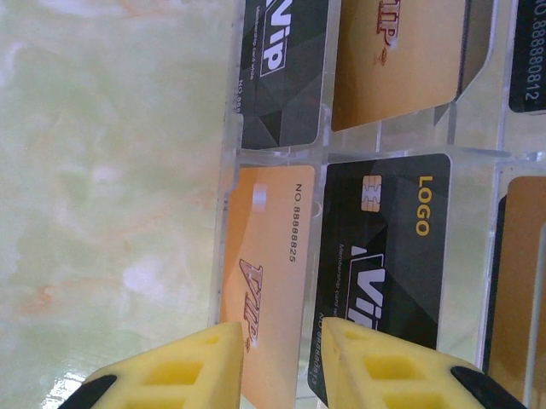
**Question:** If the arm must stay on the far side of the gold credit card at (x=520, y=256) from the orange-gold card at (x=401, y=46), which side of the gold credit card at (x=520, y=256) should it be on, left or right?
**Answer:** Right

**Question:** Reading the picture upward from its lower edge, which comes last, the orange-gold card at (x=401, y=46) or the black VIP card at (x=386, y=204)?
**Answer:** The orange-gold card

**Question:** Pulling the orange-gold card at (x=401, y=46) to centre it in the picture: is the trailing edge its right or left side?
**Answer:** Right

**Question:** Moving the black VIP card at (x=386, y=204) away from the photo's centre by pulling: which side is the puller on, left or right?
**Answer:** Right

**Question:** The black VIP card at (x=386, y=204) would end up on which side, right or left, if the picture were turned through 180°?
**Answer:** Left

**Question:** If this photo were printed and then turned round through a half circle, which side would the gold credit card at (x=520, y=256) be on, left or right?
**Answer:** Left

